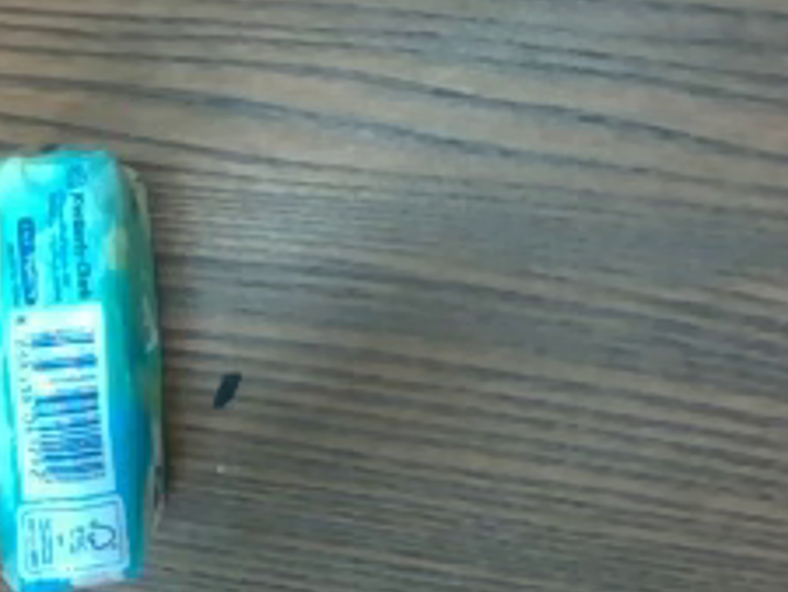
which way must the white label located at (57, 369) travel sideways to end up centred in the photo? right
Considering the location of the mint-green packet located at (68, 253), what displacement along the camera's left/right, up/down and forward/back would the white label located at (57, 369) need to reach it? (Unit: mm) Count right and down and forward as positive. (2, -19, 0)
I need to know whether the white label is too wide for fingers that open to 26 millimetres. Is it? No.
